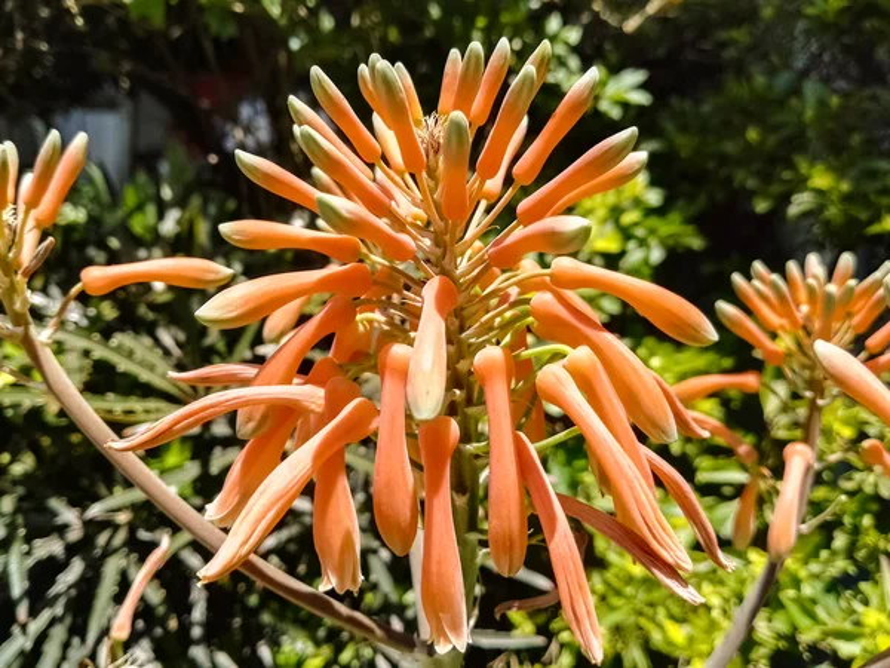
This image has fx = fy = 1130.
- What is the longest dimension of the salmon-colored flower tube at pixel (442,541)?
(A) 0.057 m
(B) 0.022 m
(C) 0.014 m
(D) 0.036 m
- D
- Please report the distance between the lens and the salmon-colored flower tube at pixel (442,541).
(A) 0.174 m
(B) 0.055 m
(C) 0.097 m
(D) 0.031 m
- A
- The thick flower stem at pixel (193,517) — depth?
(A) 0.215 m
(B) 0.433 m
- A
